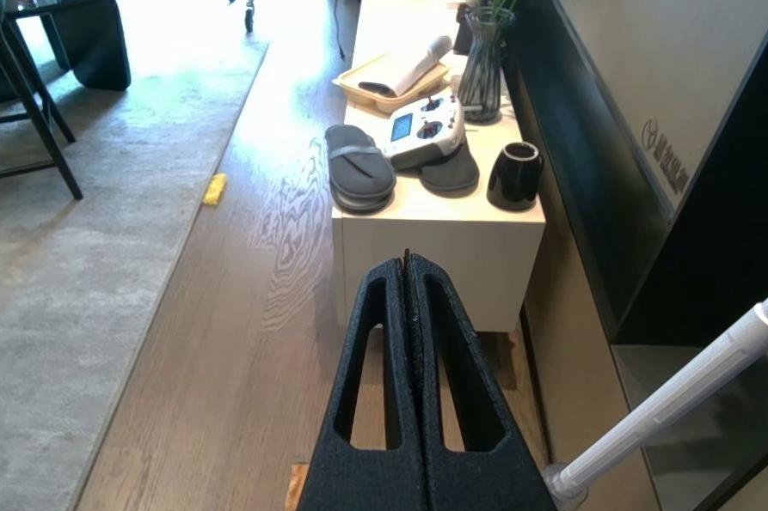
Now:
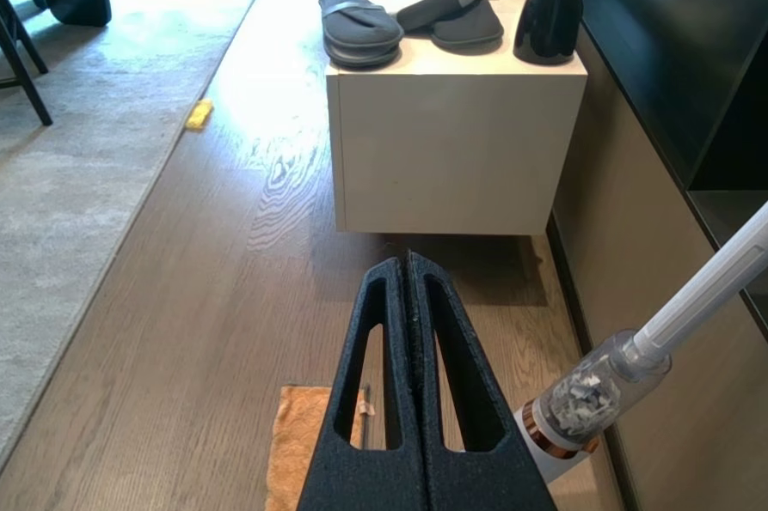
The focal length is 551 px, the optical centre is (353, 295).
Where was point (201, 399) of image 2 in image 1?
[225, 474]
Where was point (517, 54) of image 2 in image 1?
[489, 197]
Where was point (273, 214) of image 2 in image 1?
[283, 295]
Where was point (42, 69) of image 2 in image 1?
[70, 139]
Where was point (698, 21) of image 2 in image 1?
[622, 212]
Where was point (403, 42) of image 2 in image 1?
[396, 185]
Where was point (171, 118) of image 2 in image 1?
[189, 193]
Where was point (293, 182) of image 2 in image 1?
[300, 263]
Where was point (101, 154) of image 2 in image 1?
[129, 231]
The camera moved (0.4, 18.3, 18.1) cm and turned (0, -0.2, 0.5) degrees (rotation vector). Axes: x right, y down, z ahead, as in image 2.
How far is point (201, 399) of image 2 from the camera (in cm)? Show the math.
Same point in image 1: (225, 474)
Lens distortion: small
Without the rotation = (225, 474) rotated by (0, 0.2, -0.5) degrees = (229, 475)
Disparity in y = 475 - 399 = 76 px
Pixels from centre = 475 - 295 = 180 px
Depth = (focal length * move down - pixels from centre * move ahead) / disparity = (551 * 18.3 - 180 * 18.1) / 76 = (10083.3 - 3258) / 76 = 6825.3 / 76 = 89.8 cm
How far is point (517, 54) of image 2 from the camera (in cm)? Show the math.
Same point in image 1: (489, 197)
Lens distortion: small
Without the rotation = (489, 197) rotated by (0, 0.2, -0.5) degrees = (490, 196)
Disparity in y = 196 - 54 = 142 px
Pixels from centre = 196 - 295 = -99 px
Depth = (focal length * move down - pixels from centre * move ahead) / disparity = (551 * 18.3 - (-99) * 18.1) / 142 = (10083.3 - (-1791.9)) / 142 = 11875.2 / 142 = 83.6 cm
